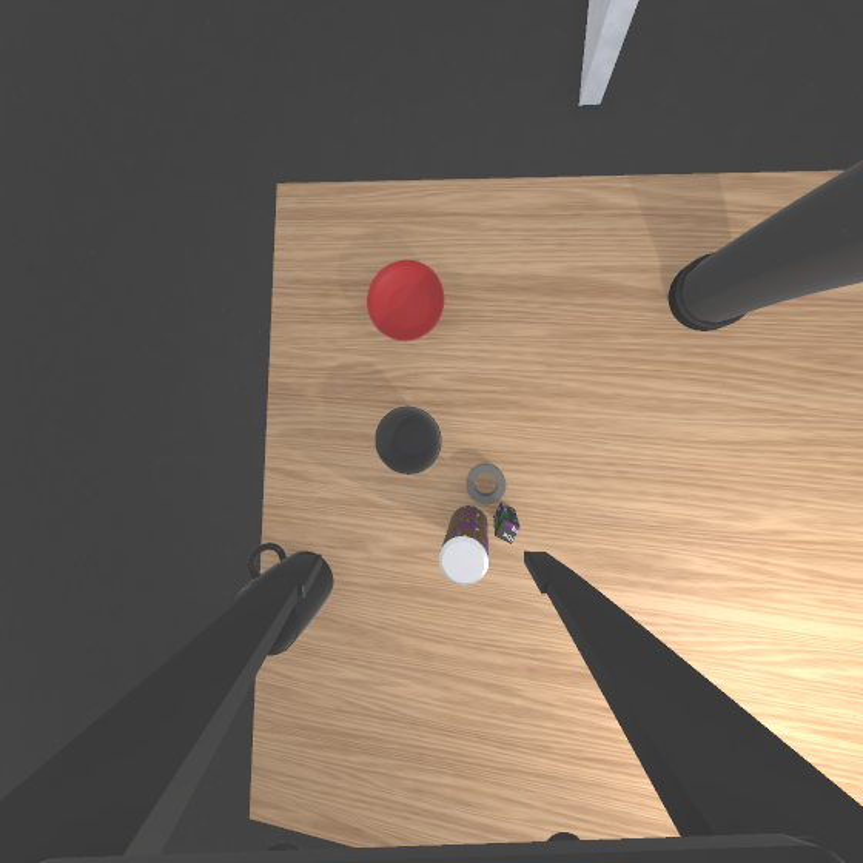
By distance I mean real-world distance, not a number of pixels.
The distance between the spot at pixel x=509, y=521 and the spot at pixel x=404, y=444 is 18.1 cm.
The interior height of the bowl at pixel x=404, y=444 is 3.8 cm.
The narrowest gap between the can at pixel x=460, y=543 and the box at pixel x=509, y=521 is 1.0 cm.
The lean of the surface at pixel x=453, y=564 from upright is 89 deg.
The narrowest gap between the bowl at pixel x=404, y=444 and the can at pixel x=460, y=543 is 7.4 cm.
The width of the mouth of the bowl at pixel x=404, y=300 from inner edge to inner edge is 10.5 cm.
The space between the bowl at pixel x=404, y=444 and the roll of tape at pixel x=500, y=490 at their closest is 5.3 cm.
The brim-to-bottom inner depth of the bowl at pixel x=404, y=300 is 2.5 cm.
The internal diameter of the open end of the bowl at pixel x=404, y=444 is 8.7 cm.
